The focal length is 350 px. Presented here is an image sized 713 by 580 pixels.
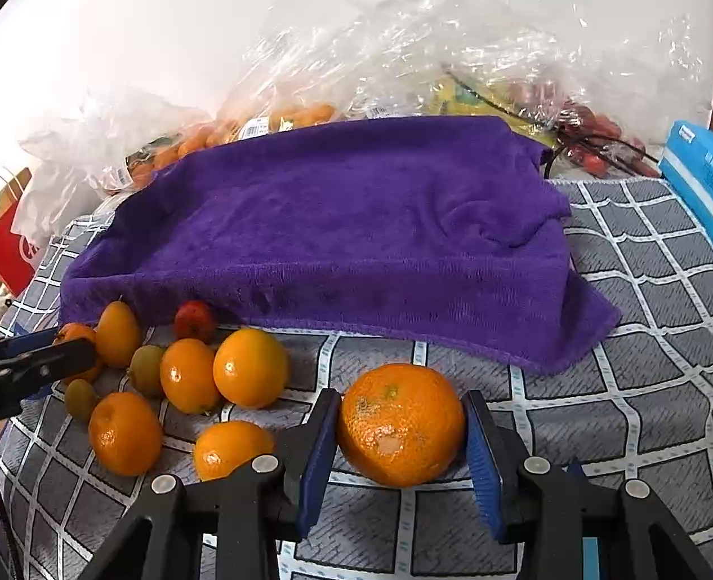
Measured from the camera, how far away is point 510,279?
12.9 cm

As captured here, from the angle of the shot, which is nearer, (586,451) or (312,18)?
(586,451)

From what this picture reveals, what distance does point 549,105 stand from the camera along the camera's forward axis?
0.249 metres

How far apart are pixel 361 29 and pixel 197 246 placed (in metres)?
0.295

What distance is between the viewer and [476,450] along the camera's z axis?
0.089 meters

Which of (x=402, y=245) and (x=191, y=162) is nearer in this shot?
(x=402, y=245)

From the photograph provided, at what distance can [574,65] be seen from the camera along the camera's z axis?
21.9 centimetres

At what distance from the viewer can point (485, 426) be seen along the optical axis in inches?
3.51

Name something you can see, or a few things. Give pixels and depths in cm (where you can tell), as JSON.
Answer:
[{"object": "large mandarin", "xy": [401, 424], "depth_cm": 9.3}, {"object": "red paper bag", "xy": [6, 252]}]

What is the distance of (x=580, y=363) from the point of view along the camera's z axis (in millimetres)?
125

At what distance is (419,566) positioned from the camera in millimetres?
88

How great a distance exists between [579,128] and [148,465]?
0.396m

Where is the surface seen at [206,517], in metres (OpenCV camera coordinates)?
(-0.038, 0.052, 0.064)

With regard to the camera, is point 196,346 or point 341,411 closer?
point 341,411

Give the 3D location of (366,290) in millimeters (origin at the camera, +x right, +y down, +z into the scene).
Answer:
(4, 0, 150)

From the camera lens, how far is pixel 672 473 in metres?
0.074

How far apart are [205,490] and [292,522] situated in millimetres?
26

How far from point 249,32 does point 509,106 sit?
351 millimetres
